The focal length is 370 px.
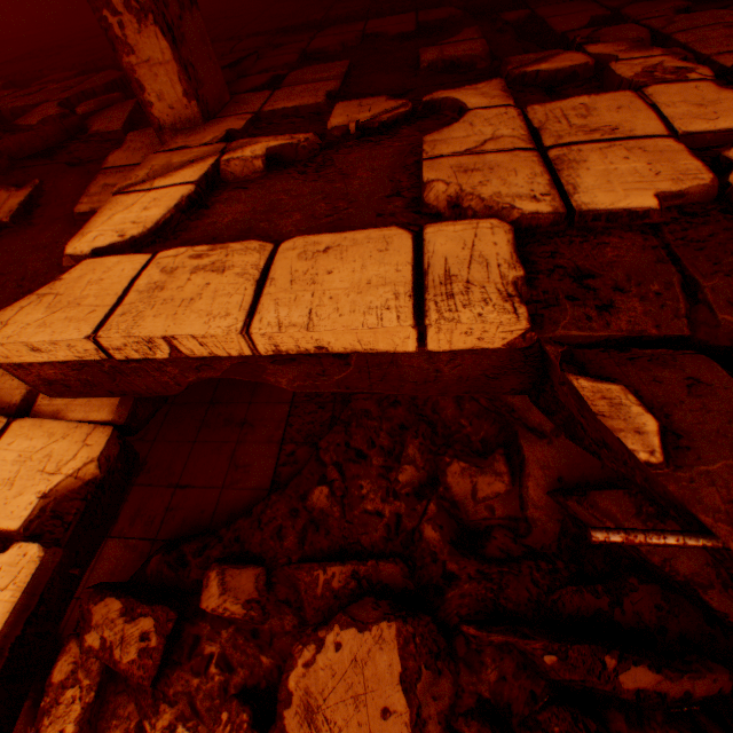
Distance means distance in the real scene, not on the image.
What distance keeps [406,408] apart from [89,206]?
3.21 m

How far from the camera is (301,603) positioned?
295 centimetres

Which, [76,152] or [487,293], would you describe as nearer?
[487,293]

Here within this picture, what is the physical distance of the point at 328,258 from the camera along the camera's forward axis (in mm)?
1344

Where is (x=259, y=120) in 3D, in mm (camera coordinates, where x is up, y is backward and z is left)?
(1752, -2613, 764)

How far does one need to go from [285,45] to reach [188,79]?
94.0 inches

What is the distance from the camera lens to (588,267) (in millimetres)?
1258

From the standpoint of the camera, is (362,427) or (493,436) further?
(362,427)

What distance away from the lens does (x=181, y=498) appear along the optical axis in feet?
13.3

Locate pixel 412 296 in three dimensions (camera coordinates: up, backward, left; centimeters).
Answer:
(23, -118, -15)

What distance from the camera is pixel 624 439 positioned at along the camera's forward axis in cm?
85

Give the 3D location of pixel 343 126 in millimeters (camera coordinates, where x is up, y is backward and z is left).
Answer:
(1419, -2168, 139)

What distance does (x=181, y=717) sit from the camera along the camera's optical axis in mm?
2656

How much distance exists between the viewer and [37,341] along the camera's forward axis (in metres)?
1.30

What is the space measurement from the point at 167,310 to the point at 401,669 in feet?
7.53

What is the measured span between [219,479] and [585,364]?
404 cm

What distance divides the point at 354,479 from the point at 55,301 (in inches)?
105

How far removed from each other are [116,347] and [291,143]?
1534mm

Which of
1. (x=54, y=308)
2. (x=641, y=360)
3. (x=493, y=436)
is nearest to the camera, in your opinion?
(x=641, y=360)

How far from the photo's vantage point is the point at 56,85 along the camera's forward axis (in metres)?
4.50

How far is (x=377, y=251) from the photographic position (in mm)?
1321

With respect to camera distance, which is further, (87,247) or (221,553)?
(221,553)

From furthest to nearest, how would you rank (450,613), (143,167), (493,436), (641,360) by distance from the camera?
(493,436) → (450,613) → (143,167) → (641,360)
